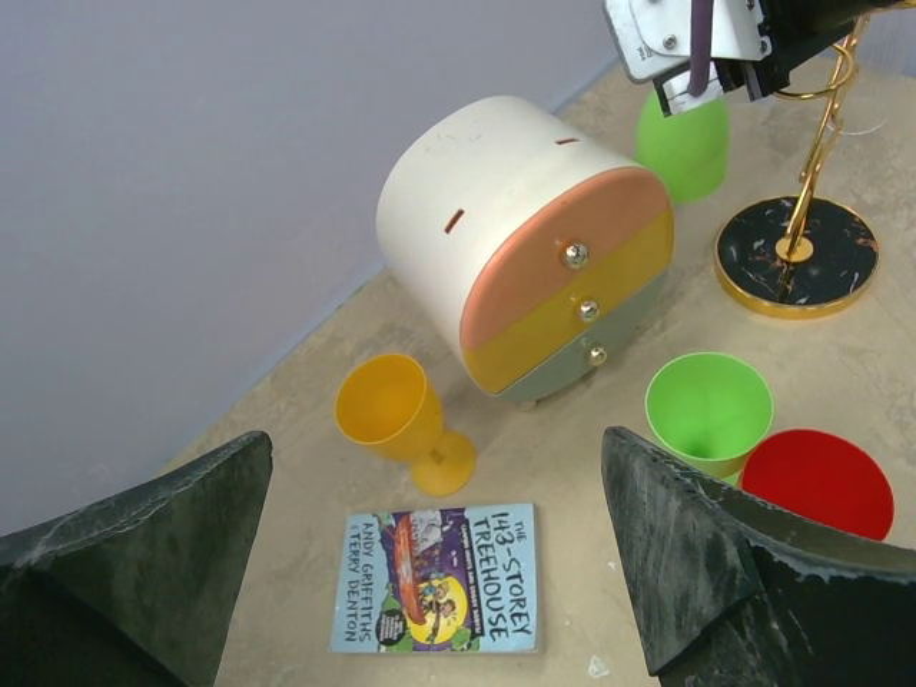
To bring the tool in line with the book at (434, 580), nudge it left.
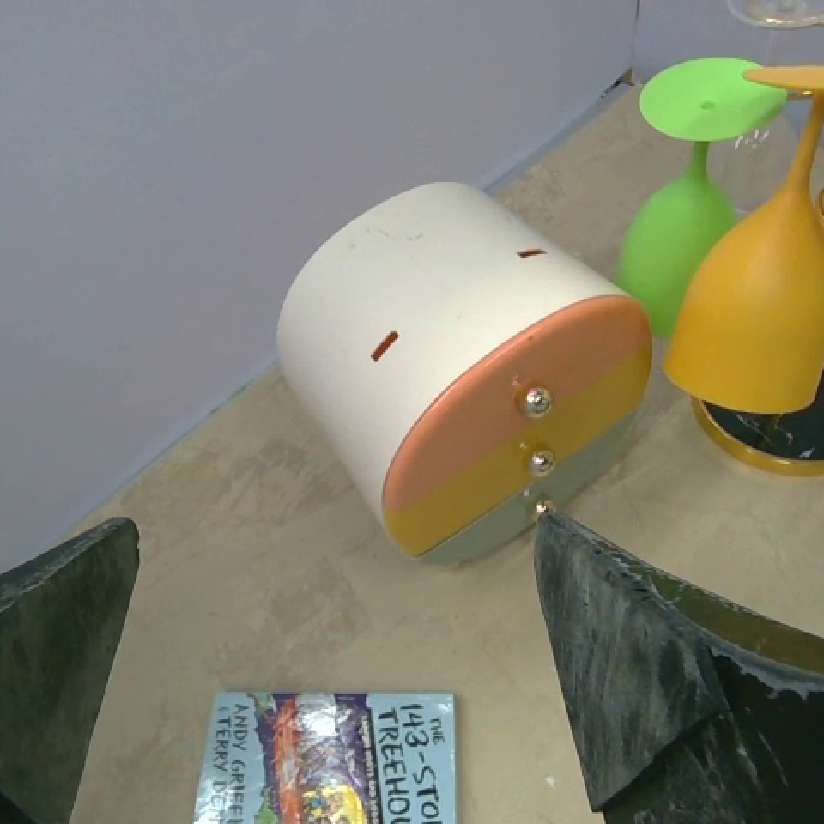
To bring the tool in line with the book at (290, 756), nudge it left.
